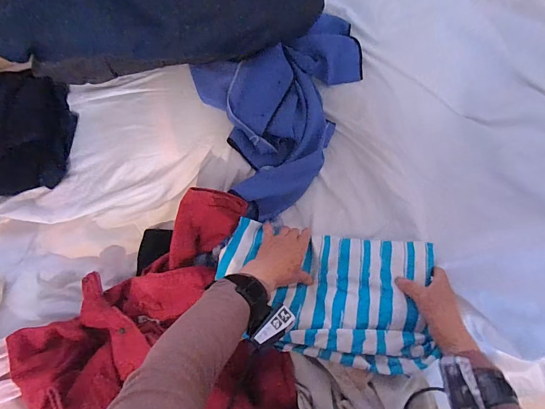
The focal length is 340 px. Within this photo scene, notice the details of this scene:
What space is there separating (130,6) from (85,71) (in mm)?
169

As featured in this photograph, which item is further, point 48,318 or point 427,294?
point 48,318

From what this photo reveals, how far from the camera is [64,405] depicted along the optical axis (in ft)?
1.733

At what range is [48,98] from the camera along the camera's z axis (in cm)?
77.8

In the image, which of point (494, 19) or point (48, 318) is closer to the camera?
point (48, 318)

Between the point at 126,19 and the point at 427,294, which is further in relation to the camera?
the point at 126,19

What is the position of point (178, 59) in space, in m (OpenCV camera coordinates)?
(-0.177, -0.272, 0.643)

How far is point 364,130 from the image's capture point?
27.46 inches

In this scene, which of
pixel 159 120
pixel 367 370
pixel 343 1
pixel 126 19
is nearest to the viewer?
pixel 367 370

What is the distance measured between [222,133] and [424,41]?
46.9cm

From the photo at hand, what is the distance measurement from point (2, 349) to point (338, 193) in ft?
2.125

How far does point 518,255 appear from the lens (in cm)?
53.2

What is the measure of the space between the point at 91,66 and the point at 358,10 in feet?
1.875

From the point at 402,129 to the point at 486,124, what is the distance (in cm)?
14.9

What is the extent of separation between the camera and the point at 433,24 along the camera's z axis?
731 mm

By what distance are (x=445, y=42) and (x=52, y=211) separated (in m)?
0.907

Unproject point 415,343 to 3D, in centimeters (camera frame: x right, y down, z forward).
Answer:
(21.6, 20.9, 51.4)

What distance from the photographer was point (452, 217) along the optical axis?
2.013ft

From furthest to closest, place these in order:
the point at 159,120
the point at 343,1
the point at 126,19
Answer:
the point at 343,1 → the point at 159,120 → the point at 126,19

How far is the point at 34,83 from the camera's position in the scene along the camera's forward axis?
2.499 feet

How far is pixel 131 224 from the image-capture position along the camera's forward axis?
731 mm

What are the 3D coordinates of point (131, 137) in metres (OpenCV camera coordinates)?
(-0.294, -0.139, 0.715)

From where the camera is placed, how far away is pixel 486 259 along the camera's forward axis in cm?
56.0
